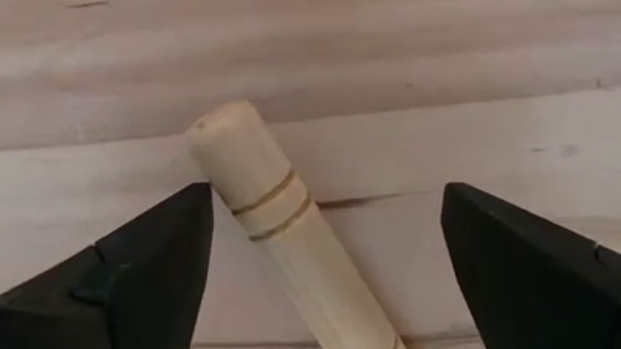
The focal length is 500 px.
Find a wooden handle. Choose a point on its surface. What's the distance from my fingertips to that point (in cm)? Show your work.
Where the fingertips would meet: pixel (332, 210), depth: about 11.0 cm
Wooden handle: pixel (239, 154), depth: about 10.6 cm
Forward = object depth - fingertip depth = 10.6 - 11.0 = -0.4 cm
Right of the fingertips: about -2.0 cm
Down from the fingertips: about -1.2 cm
Total distance = sqrt(forward^2 + right^2 + down^2) = sqrt((-0.4)^2 + (-2.0)^2 + (-1.2)^2) = 2.4 cm
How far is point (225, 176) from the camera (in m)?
0.107
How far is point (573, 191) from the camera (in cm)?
11.8
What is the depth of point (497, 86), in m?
0.113
